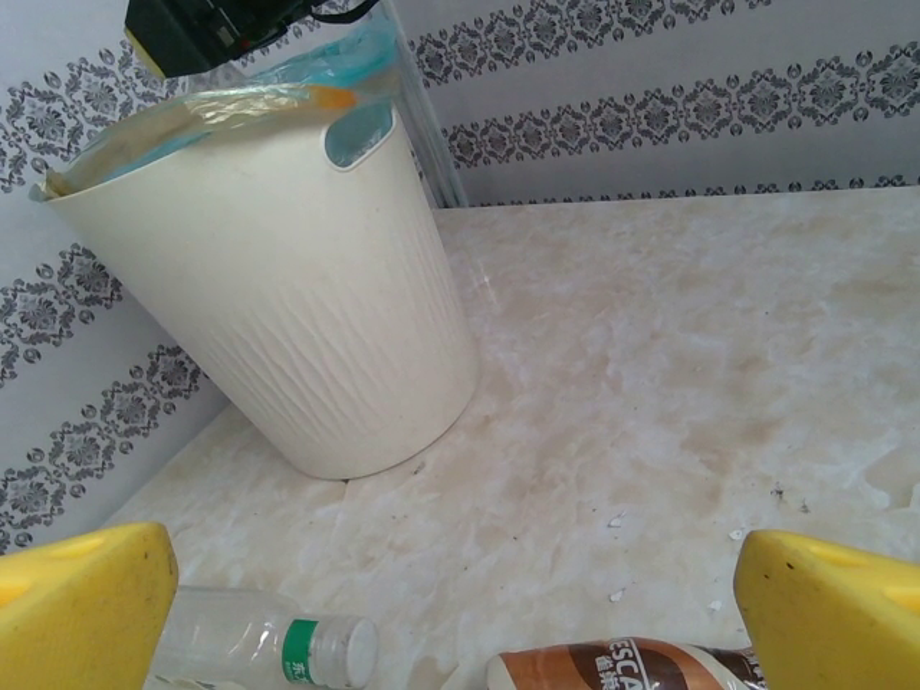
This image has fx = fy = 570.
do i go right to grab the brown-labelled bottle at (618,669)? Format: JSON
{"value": true}
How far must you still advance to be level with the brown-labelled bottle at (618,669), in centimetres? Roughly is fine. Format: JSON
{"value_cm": 10}
